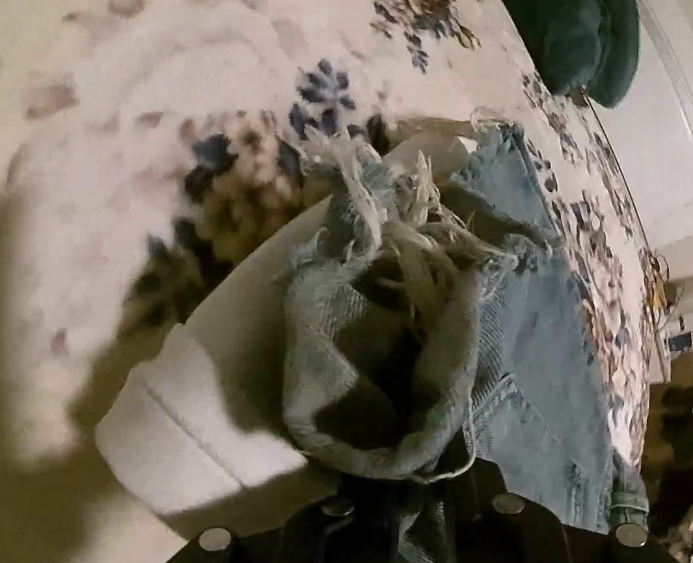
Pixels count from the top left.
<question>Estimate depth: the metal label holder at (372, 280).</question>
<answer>I can't see the metal label holder here.</answer>
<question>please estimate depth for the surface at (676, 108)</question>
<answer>38 inches</answer>
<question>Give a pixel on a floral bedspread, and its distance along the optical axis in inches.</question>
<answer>(153, 76), 4 inches</answer>
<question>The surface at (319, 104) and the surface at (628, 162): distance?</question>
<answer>59 inches</answer>
